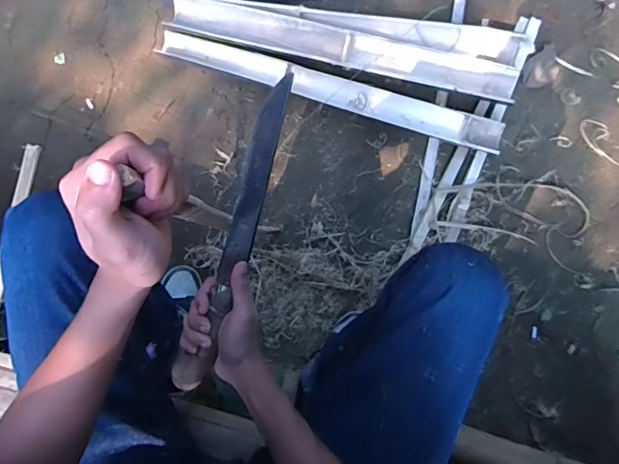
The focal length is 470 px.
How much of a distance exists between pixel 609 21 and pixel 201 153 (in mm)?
1145

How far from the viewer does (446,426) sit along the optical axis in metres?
0.48

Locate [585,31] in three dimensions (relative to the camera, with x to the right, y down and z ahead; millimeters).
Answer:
(741, -537, 1250)

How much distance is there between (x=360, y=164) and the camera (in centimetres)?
118.1

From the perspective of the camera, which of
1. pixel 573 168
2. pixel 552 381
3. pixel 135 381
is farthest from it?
pixel 573 168

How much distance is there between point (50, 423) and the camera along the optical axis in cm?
35.2

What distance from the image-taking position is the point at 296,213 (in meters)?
1.16

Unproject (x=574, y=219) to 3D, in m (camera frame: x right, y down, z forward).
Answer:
(0.646, -0.030, 1.136)

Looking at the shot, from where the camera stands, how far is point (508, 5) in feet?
4.21

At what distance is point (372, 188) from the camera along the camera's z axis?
116.8cm

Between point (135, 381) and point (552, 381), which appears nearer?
point (135, 381)

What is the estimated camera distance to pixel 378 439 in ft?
1.60

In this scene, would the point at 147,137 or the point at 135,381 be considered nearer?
the point at 135,381

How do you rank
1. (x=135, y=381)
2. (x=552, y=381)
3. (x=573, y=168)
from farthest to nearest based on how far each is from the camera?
(x=573, y=168)
(x=552, y=381)
(x=135, y=381)

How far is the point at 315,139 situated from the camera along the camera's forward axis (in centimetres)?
120.2

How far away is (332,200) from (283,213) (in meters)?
0.13

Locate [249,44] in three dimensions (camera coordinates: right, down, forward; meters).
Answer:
(-0.159, -0.495, 1.228)

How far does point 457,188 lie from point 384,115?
25.9 cm

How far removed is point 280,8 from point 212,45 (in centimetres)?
20.4

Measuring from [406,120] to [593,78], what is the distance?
20.51 inches

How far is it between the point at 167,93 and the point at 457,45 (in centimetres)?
76.9

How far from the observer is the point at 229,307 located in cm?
48.5
